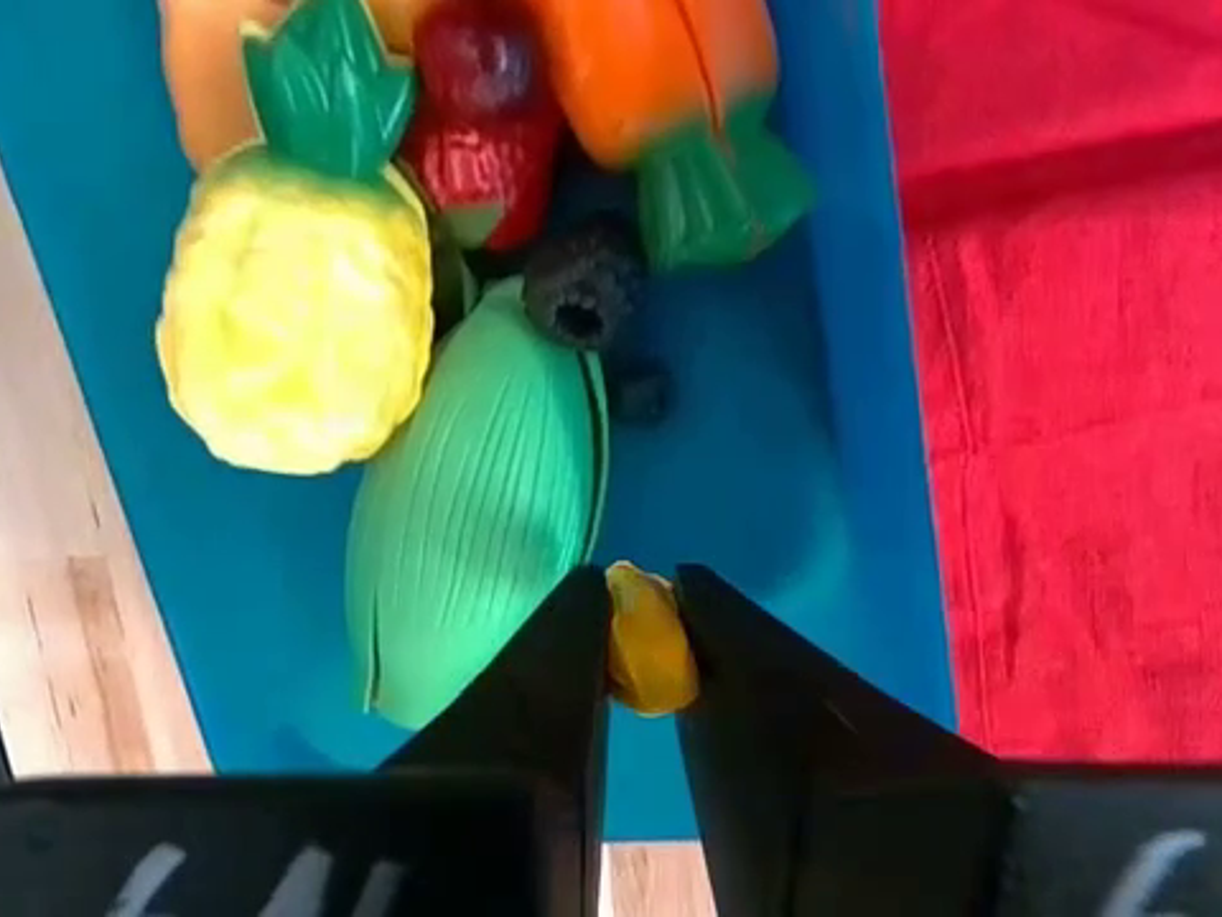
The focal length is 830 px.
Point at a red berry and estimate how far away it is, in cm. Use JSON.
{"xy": [477, 141], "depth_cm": 14.3}
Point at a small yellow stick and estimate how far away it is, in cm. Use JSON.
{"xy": [645, 632], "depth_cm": 8.9}
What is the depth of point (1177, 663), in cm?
17.8
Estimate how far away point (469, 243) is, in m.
0.152
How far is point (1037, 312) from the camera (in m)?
0.157
